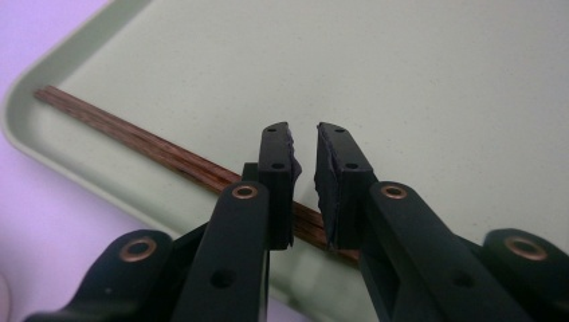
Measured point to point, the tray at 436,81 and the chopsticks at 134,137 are 6.1 in apart.
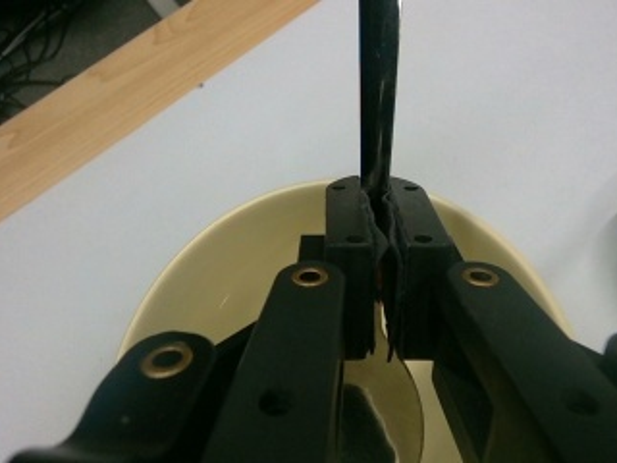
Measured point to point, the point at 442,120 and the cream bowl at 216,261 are 5.4 in apart.
